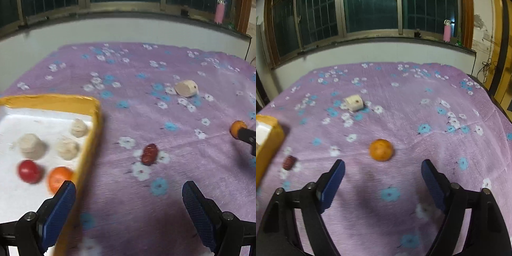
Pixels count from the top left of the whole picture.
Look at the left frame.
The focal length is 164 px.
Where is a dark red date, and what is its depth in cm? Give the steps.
Position in the image: (149, 154)
Edge pixels: (146, 165), (154, 143)
Size in the image = √((154 - 146)² + (165 - 143)²) = 23 px
Actual size ≈ 2.9 cm
Distance from the camera = focal length × actual size / size in the image = 164 × 2.9 / 23 = 20.7 cm
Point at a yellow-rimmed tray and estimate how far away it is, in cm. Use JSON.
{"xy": [92, 142], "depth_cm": 18.6}
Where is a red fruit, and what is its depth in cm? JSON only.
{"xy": [29, 170], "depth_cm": 15.9}
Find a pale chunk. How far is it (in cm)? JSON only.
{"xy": [186, 88], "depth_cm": 28.4}
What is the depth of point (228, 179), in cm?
18.0
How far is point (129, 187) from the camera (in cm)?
17.7
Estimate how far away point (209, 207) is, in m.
0.08
